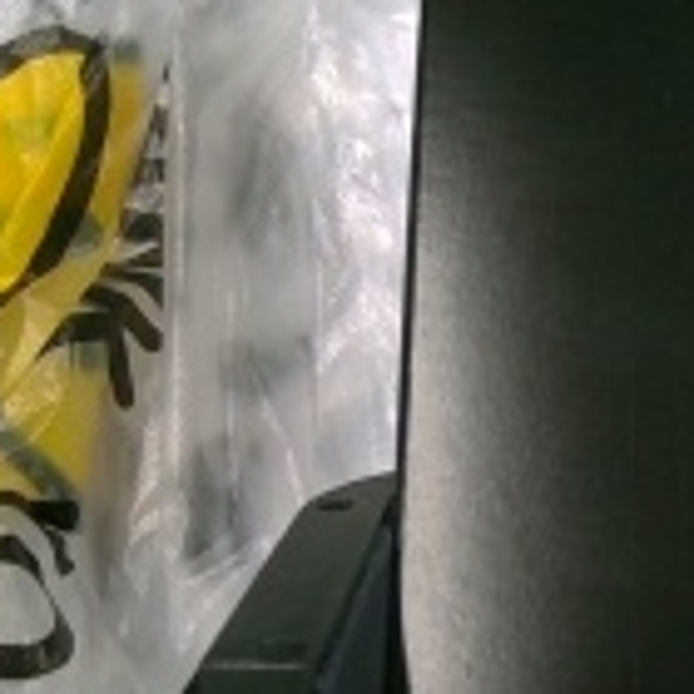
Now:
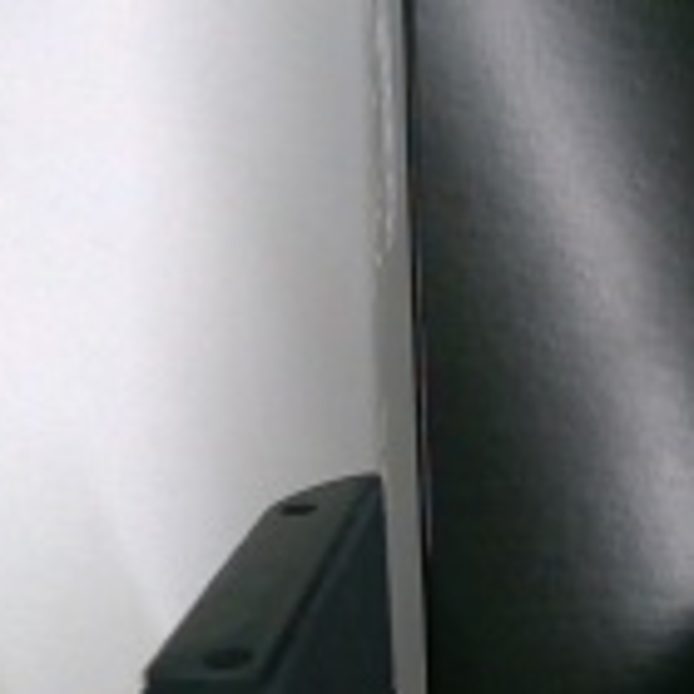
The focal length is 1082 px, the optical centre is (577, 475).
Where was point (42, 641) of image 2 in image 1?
out of view
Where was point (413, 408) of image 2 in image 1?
moved
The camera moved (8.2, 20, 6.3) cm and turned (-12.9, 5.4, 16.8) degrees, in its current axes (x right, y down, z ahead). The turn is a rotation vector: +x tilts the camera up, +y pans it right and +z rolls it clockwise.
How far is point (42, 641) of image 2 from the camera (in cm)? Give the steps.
Same point in image 1: out of view, so can't triangulate
Depth by eye ≈ 15.0 cm
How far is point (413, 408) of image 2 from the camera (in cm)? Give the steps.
Same point in image 1: it moved, so can't triangulate
Depth by eye ≈ 9.7 cm
